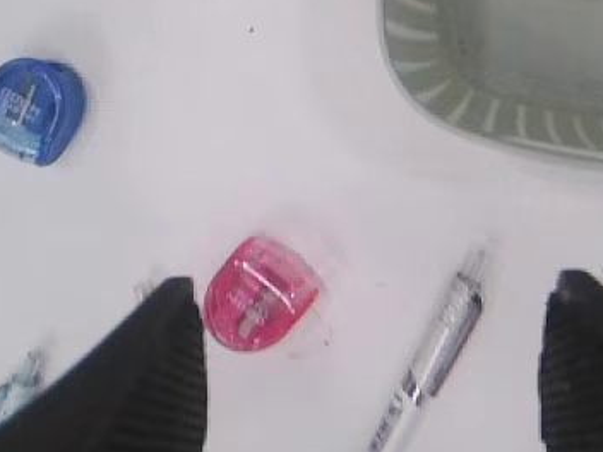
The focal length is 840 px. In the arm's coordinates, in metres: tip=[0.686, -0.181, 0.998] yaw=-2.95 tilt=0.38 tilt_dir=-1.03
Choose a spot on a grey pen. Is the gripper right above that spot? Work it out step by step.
Grey pen: pixel (465, 300)
Where the gripper would land: (431, 147)
Gap right in the picture ≈ 0.013 m
Gap up in the picture ≈ -0.057 m
Picture right, in the arm's axes = (cos(yaw), sin(yaw)) = (cos(-2.95), sin(-2.95)) = (-0.982, -0.190)
Picture up, in the arm's axes = (-sin(yaw), cos(yaw)) = (0.190, -0.982)
Move = gap right × picture right + gap up × picture up = 0.013 × (-0.982, -0.190) + (-0.057) × (0.190, -0.982) = (-0.024, 0.054) m
New position = tip + move = (0.686, -0.181) + (-0.024, 0.054) = (0.662, -0.127) m
Length of the move = √((-0.024)² + 0.054²) = 0.059 m
Lined up (within 0.02 m)? 0.059 ≥ 0.02, so no
